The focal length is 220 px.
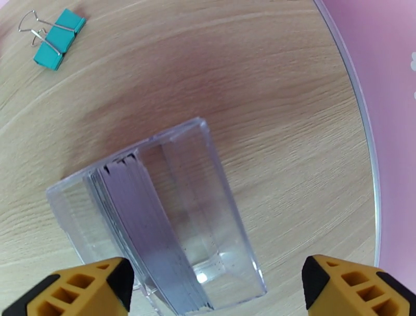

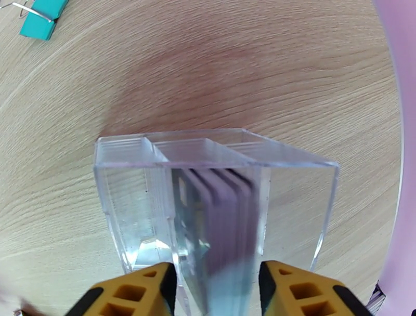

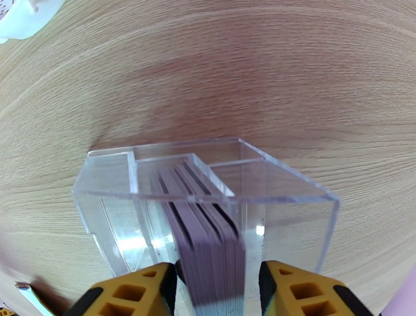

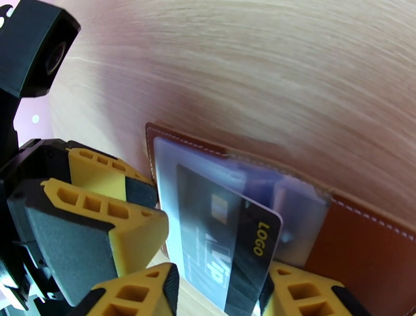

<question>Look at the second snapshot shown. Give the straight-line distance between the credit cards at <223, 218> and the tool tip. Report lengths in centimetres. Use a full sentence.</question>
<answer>The credit cards at <223, 218> is located 3.3 cm from the end effector's fingertips.</answer>
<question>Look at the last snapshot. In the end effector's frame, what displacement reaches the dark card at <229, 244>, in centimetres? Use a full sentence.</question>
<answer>The gripper-frame move from the fingertips to the dark card at <229, 244> is 0.4 cm right, 1.4 cm up and 0.5 cm forward.</answer>
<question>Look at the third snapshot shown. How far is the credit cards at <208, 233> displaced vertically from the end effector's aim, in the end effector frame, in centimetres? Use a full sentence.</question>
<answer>The vertical component of the credit cards at <208, 233>'s offset from the gripper axis, in the wrist image, is 3.0 cm up.</answer>
